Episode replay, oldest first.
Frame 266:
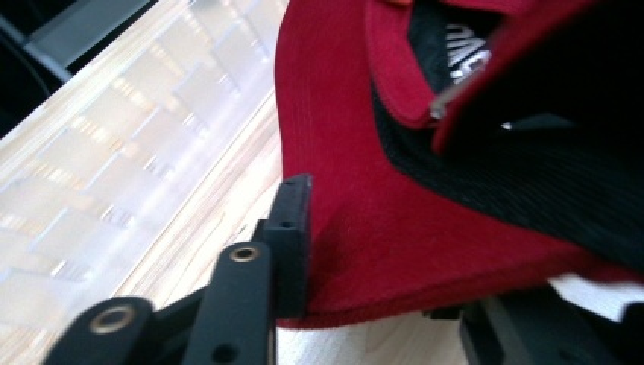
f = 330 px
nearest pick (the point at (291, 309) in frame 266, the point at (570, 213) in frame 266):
the point at (570, 213) in frame 266
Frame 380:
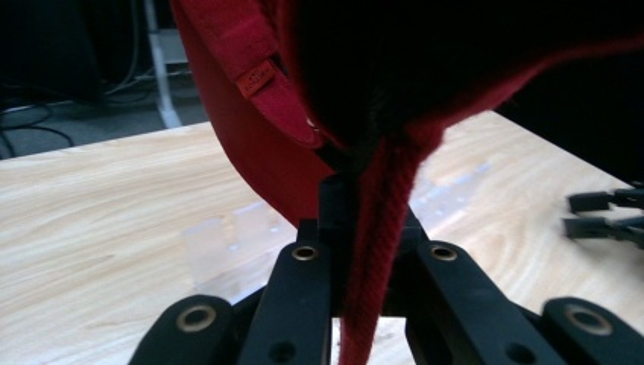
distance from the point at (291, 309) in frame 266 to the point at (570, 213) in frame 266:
6.2 centimeters
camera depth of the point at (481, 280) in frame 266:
6.2 centimeters
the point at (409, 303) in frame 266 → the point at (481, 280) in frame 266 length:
1.6 centimeters
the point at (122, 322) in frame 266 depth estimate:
5.8 centimeters
